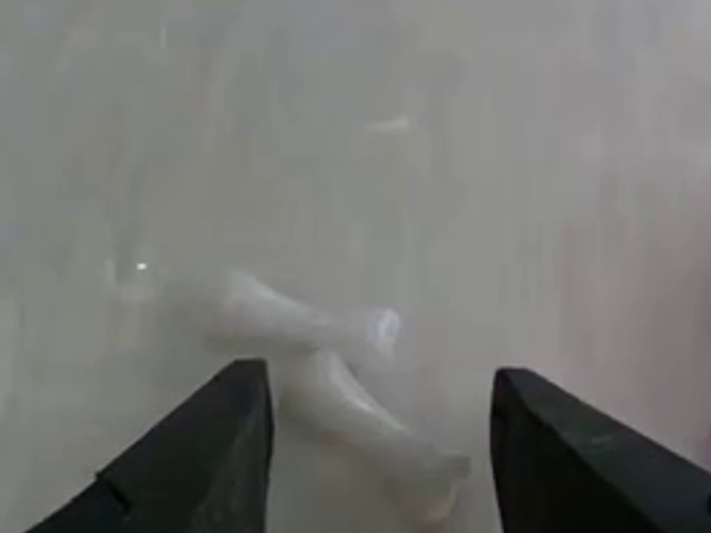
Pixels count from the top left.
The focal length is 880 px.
distance from camera to the point at (192, 343) (m): 0.111
measured depth of the point at (348, 181) (m): 0.126
depth order the point at (4, 531) vs the point at (364, 157) - farther: point at (364, 157)
the point at (370, 117) range from camera (m): 0.131
the point at (653, 149) z distance from camera (m): 0.138
